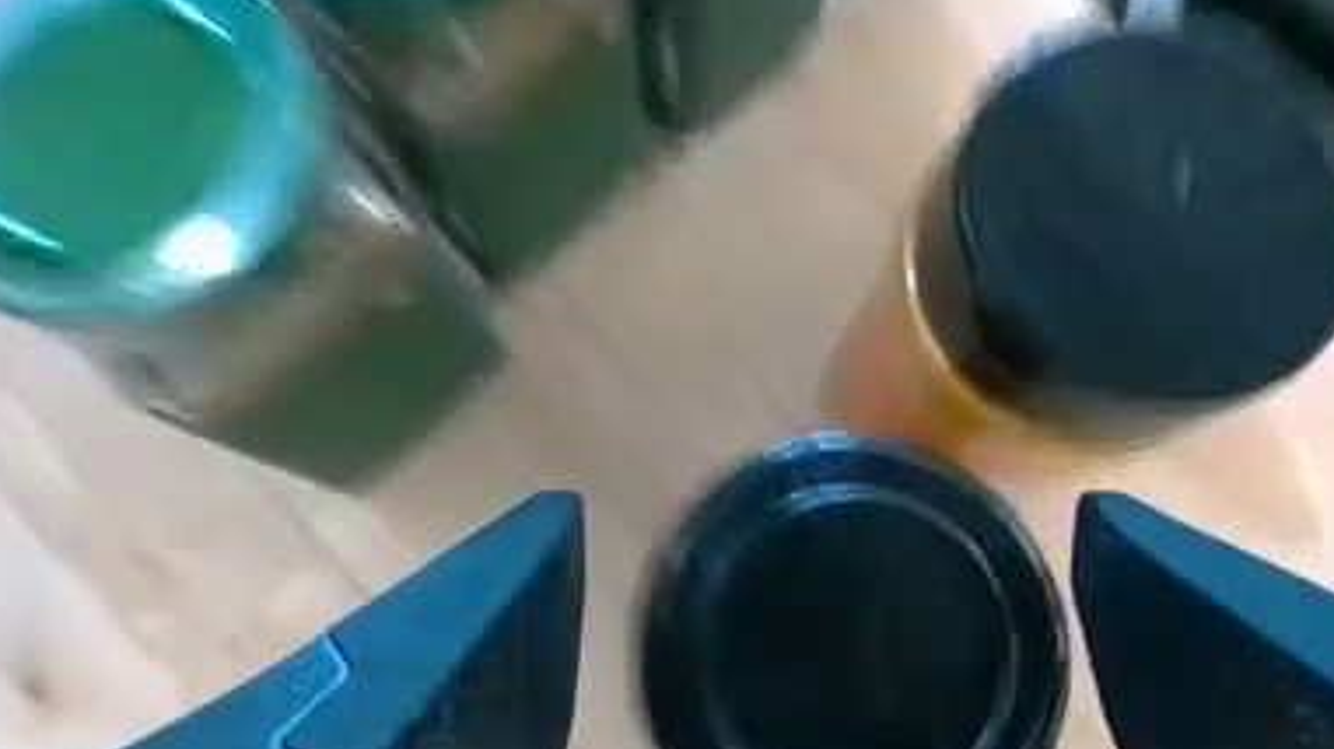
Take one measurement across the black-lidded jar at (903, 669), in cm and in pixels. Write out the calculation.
Physical size ≈ 4.3 cm
Edge pixels: (642, 626), (1067, 697)
Apparent size = √((1067 − 642)² + (697 − 626)²) = 431 px
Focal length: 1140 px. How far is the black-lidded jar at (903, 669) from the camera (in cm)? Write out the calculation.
Depth = focal length × physical size / apparent size = 1140 × 4.3 / 431 = 11.4 cm
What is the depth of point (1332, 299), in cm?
11.3
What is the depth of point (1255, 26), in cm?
13.2
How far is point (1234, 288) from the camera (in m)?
0.11
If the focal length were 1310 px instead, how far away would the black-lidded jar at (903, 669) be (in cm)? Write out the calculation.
Depth = focal length × physical size / apparent size = 1310 × 4.3 / 431 = 13.1 cm
